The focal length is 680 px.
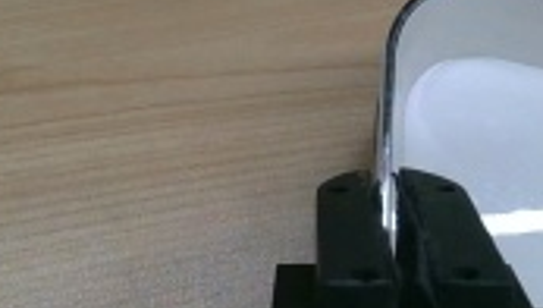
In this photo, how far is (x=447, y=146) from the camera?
0.17m

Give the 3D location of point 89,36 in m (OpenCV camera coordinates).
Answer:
(-0.046, -0.030, 0.178)

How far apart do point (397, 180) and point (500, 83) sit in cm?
7.8

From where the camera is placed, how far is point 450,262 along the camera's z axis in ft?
0.27

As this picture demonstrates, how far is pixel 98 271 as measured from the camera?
14.4 cm

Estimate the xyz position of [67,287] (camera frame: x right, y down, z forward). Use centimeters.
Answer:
(-4.2, 2.8, 14.2)

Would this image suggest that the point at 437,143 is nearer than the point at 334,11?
Yes

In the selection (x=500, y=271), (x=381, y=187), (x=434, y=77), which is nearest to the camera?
(x=500, y=271)

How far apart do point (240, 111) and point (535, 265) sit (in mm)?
78

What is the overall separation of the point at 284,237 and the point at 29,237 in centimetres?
5.4

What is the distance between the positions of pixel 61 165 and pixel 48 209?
0.01m

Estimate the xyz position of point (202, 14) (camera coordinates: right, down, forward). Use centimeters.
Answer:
(-1.8, -3.7, 18.5)

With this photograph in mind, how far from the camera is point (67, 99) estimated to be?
6.58 inches

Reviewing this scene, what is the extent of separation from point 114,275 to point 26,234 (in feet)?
0.07

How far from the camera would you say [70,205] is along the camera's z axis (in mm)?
152

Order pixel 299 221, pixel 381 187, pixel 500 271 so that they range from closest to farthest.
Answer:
1. pixel 500 271
2. pixel 381 187
3. pixel 299 221

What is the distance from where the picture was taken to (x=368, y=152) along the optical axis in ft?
0.54

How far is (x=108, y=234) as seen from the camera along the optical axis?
149mm

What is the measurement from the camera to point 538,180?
0.16 metres

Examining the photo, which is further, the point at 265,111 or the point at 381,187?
the point at 265,111

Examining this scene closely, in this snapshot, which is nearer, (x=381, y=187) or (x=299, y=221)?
(x=381, y=187)

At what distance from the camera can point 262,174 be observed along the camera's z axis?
16.0cm
